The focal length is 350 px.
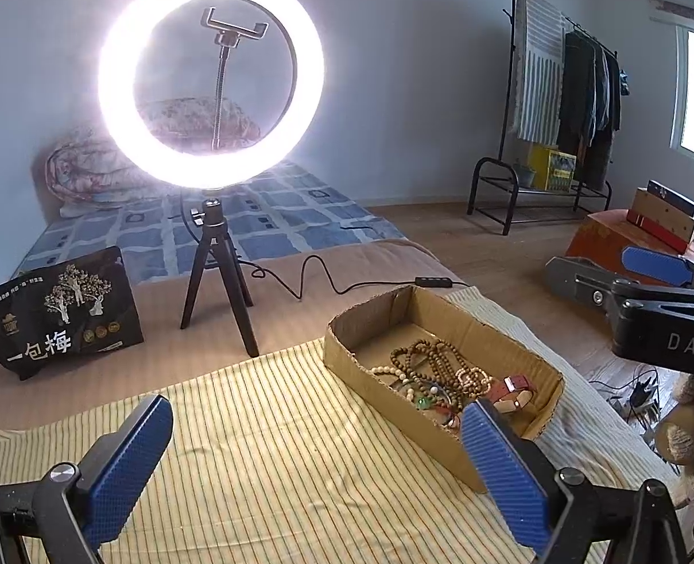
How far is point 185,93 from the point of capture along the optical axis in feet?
4.155

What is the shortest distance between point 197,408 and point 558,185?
7.962ft

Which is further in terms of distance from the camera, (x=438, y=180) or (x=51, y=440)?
(x=438, y=180)

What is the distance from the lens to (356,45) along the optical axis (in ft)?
4.898

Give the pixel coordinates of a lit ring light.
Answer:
[212,81]

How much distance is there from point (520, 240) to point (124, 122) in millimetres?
1940

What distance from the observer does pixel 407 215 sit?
76.86 inches

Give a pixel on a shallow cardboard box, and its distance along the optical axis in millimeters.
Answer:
[404, 425], 344 millimeters

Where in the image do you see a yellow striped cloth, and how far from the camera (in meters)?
(283, 483), 0.291 meters

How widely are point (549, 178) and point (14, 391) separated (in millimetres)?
2537

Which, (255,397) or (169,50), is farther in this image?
(169,50)

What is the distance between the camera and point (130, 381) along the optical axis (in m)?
0.373

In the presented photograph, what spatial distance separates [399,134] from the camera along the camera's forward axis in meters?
1.858

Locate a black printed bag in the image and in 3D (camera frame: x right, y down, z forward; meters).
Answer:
[59,311], at (-0.368, 0.033, 0.345)

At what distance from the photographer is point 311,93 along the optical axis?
38.2cm

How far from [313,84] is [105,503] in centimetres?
43.2

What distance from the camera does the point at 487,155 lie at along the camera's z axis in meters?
2.191

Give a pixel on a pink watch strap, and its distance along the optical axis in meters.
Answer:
[512, 387], 0.341 meters

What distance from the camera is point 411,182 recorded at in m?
2.054

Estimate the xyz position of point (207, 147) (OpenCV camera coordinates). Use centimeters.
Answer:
(-15.0, -15.1, 34.9)

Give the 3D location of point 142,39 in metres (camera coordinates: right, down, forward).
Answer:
(-0.184, -0.235, 0.234)

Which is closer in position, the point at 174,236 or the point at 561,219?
the point at 174,236
